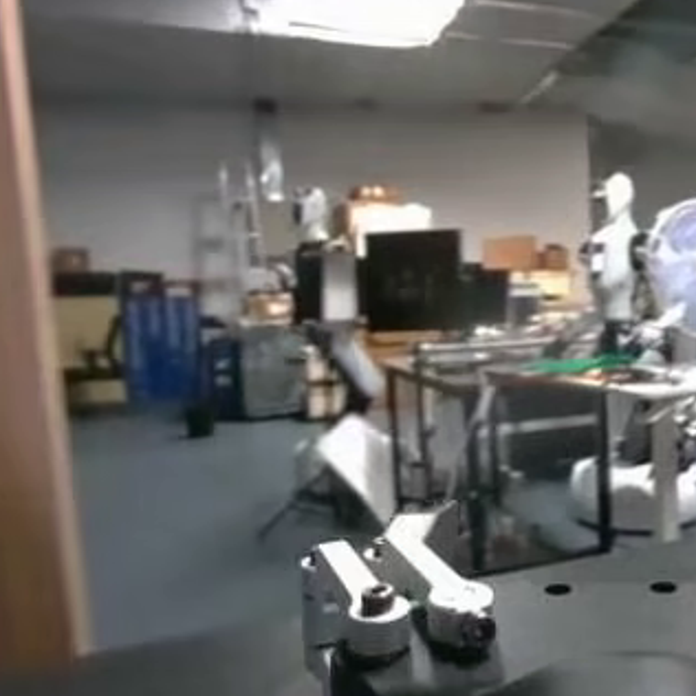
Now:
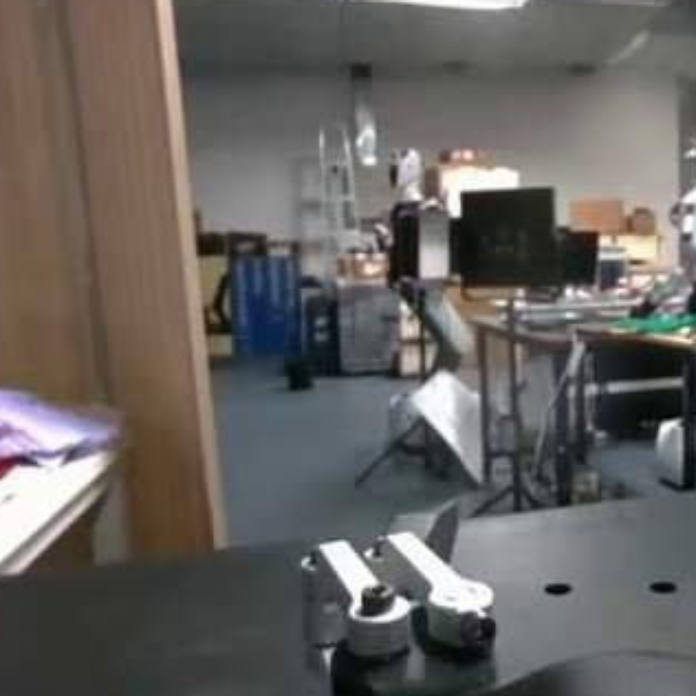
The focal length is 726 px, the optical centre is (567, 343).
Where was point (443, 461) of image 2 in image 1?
[351, 509]
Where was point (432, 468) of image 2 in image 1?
[340, 517]
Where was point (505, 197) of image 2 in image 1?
[410, 239]
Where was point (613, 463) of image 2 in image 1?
[528, 505]
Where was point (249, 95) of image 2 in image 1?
[144, 129]
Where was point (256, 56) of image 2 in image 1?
[151, 89]
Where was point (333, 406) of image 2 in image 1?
[236, 453]
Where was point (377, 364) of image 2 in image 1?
[284, 407]
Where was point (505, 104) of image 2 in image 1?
[415, 141]
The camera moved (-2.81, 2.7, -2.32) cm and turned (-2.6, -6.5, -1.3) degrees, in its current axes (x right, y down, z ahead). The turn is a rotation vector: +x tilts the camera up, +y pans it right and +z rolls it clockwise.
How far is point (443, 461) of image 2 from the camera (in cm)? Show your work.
In image 1: (351, 509)
Lens distortion: small
Without the rotation = (351, 509) rotated by (2.6, 6.5, 1.3) degrees = (436, 467)
Shift in x = 436 − 443 = -7 px, too small to triangulate
Estimated depth ≈ 353.9 cm
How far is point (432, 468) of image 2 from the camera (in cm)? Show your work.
In image 1: (340, 517)
Lens distortion: small
Without the rotation = (340, 517) rotated by (2.6, 6.5, 1.3) degrees = (426, 474)
Shift in x = 426 − 432 = -6 px, too small to triangulate
Estimated depth ≈ 355.5 cm
